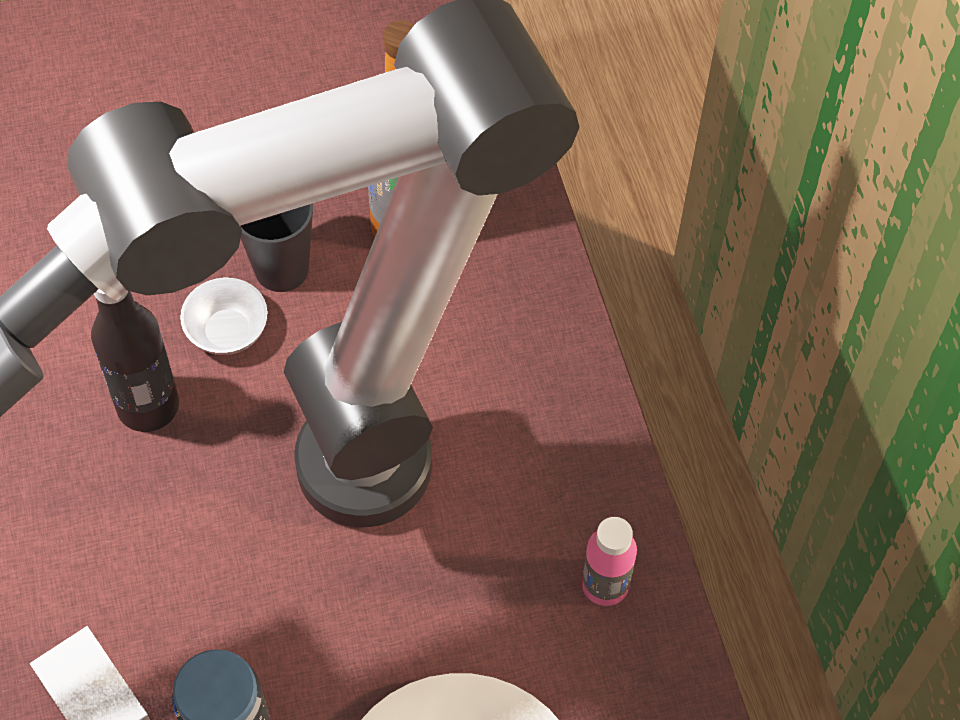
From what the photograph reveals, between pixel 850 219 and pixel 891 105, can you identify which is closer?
pixel 891 105

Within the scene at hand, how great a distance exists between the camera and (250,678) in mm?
1531

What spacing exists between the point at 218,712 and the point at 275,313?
459 millimetres

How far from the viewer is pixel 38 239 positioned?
6.155ft

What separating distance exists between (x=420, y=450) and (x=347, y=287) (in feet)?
0.692

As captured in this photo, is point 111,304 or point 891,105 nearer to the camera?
point 111,304

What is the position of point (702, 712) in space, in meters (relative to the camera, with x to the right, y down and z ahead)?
(0.195, 0.308, 1.652)

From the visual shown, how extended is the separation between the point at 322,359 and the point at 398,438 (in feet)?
0.307

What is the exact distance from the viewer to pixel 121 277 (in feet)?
4.421

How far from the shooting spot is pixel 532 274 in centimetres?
186.3

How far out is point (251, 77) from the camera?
197.4 cm

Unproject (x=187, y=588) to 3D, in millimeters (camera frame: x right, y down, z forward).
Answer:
(-264, 206, 1702)

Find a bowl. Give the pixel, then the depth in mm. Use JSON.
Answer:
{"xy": [224, 316], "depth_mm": 1832}

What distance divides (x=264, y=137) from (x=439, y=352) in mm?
526

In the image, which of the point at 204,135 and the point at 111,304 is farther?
the point at 111,304

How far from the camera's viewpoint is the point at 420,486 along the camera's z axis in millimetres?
1719

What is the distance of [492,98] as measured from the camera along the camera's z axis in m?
1.279

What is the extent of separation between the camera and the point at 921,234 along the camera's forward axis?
1.912m
